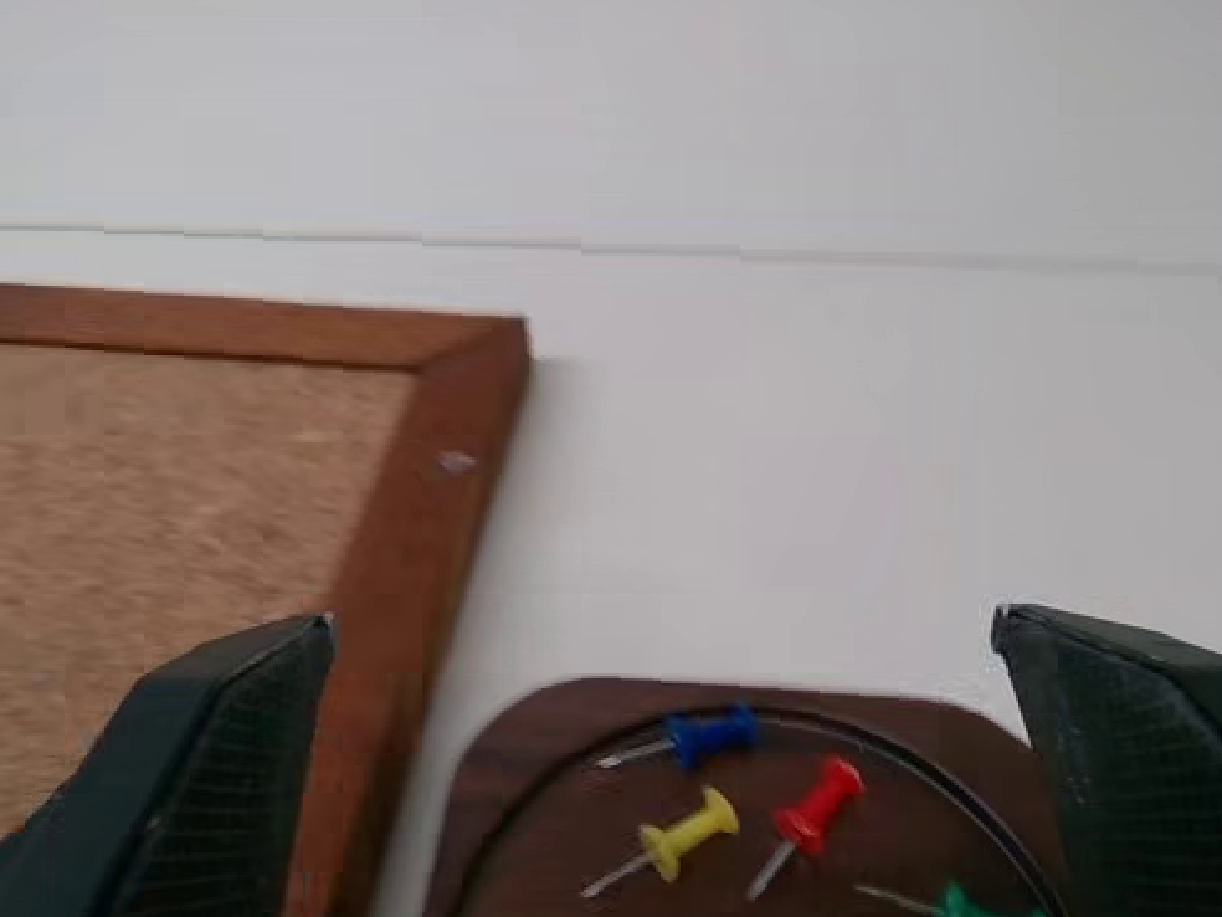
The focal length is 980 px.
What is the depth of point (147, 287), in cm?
24.2
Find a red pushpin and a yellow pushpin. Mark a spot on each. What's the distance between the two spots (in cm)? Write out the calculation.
Red pushpin: at (805, 826), depth ≈ 14.7 cm
Yellow pushpin: at (666, 846), depth ≈ 14.5 cm
Gap across the image ≈ 2.1 cm
Depth gap = 14.7 - 14.5 = 0.2 cm
Distance = √(gap across the image² + depth gap²) = √(2.1² + 0.2²) = 2.1 cm
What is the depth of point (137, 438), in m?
0.198
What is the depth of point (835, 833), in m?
0.148
